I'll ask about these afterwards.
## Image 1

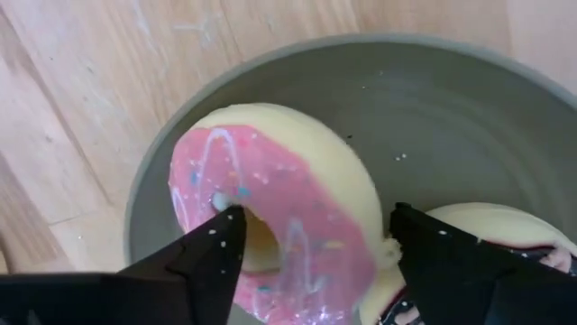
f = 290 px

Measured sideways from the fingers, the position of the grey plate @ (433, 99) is 4.4 cm right.
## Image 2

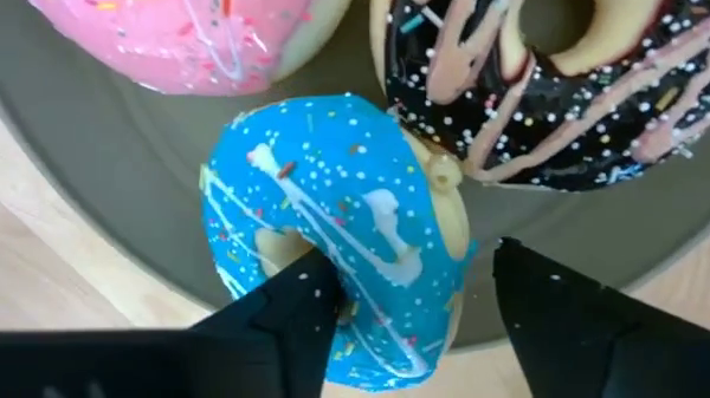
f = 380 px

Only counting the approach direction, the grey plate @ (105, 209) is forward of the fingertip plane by 1.6 cm.
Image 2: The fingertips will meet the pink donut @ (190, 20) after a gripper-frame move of 5.1 cm left, 6.0 cm up and 0.9 cm back.
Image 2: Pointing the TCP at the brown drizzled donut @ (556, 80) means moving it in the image up.
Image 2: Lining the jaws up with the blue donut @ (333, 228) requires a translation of 2.2 cm left and 1.6 cm up.
